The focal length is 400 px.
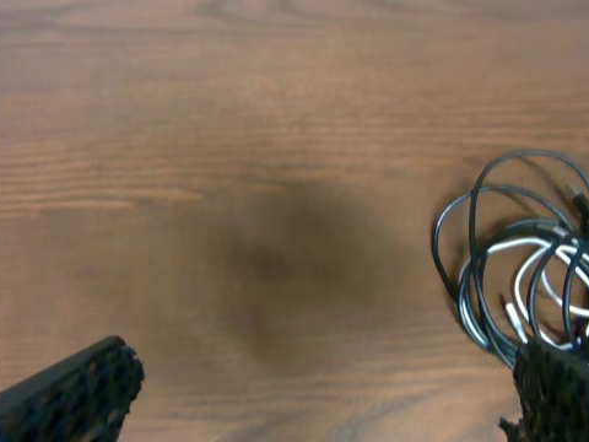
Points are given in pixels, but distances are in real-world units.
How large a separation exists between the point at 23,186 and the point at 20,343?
140mm

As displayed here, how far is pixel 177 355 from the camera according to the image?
0.987 ft

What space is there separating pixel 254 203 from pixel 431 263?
0.159 m

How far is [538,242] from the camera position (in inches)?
11.99

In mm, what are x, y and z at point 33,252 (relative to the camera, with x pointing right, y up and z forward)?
(-212, -26, 342)

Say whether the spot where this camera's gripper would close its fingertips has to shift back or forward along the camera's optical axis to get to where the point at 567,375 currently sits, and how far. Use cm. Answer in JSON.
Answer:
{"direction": "back", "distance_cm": 2.2}

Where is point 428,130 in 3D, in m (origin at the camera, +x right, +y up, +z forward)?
(0.132, 0.088, 0.379)

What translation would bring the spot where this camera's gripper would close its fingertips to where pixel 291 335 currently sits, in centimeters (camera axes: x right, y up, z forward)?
(-0.9, -5.3, 20.7)

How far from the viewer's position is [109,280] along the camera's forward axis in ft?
1.078

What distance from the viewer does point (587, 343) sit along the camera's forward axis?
0.272 meters

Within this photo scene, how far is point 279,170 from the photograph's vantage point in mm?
367

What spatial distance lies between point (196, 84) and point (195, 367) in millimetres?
276

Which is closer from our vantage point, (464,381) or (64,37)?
(464,381)

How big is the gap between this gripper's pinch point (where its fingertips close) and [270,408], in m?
0.212

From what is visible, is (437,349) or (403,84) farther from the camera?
(403,84)

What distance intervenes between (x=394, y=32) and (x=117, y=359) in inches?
17.72

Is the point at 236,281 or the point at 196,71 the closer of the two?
the point at 236,281

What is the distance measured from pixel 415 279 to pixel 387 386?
0.085 meters

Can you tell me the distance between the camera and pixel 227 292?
1.048ft

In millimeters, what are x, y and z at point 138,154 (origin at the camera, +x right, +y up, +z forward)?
(-144, 62, 381)

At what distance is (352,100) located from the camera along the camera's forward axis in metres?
0.399

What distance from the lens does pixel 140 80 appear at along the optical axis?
1.385ft

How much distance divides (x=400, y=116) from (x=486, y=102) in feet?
0.304

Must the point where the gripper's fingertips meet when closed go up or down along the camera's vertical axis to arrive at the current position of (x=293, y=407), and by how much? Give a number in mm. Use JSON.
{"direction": "down", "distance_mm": 97}

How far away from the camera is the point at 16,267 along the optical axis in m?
0.338

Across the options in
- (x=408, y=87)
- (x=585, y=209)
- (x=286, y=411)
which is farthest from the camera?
(x=408, y=87)

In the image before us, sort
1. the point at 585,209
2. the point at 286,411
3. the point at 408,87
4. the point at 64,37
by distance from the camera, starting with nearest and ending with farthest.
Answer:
the point at 286,411 < the point at 585,209 < the point at 408,87 < the point at 64,37
